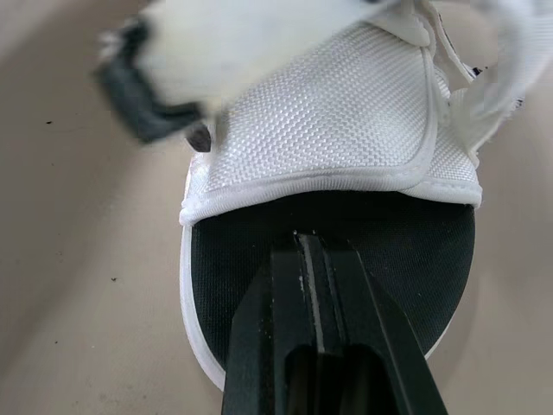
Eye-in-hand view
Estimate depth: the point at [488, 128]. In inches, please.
The camera is separated from the point at [488, 128] by 4.0 inches.
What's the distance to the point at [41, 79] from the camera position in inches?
From where the picture was taken, the point at [41, 79] is about 5.4 inches away.
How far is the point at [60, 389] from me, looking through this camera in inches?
Relative to the camera, the point at [60, 389] sits at a depth of 3.4 inches.
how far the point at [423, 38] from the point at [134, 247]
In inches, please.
The 3D distance between the point at [423, 38] and the point at [134, 247] comes to 4.5 inches.
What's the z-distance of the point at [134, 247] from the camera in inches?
The point at [134, 247] sits 4.2 inches from the camera.
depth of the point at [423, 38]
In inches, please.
In this image, the depth of the point at [423, 38] is roughly 4.2 inches.
